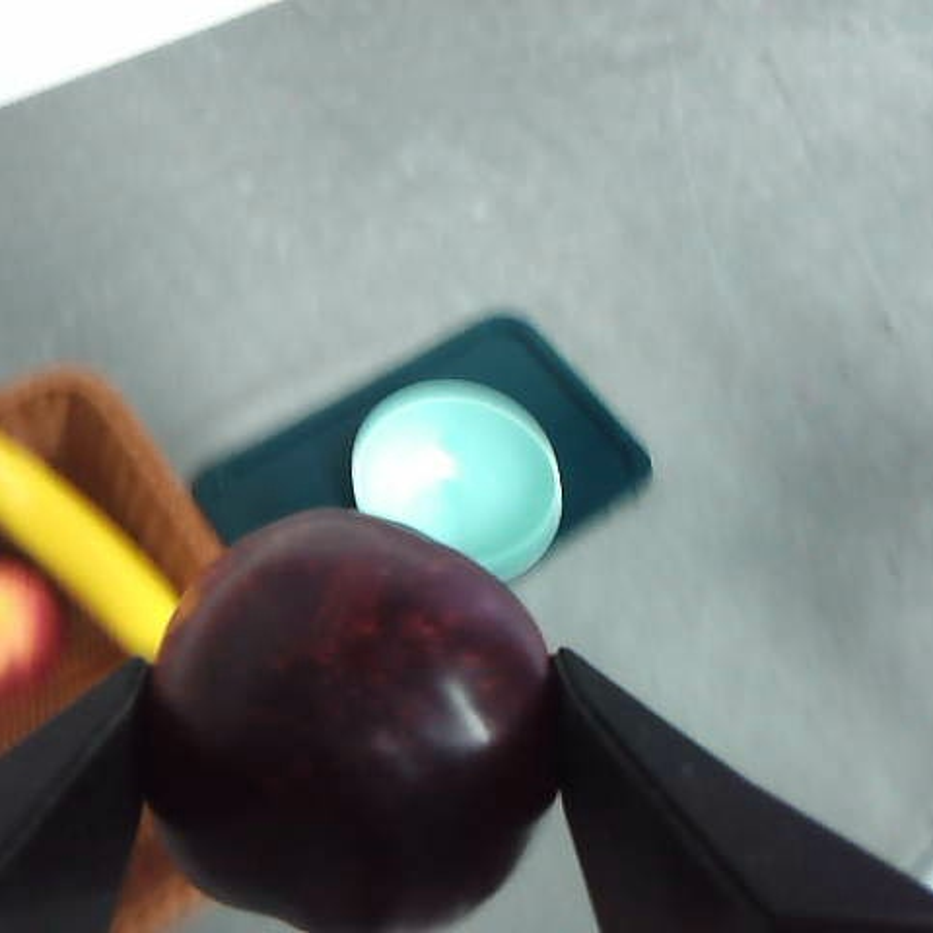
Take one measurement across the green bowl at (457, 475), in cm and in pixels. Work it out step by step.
Actual size ≈ 12.7 cm
Edges: (363, 420), (561, 515)
Size in the image = √((561 − 363)² + (515 − 420)²) = 220 px
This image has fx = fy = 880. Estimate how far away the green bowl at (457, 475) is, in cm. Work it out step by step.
Distance = focal length × actual size ÷ size in the image = 880 × 12.7 ÷ 220 = 50.8 cm
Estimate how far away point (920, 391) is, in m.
0.62
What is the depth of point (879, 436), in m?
0.61
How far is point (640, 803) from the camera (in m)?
0.09
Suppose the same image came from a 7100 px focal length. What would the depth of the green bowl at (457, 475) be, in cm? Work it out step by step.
Distance = focal length × actual size ÷ size in the image = 7100 × 12.7 ÷ 220 = 409.9 cm
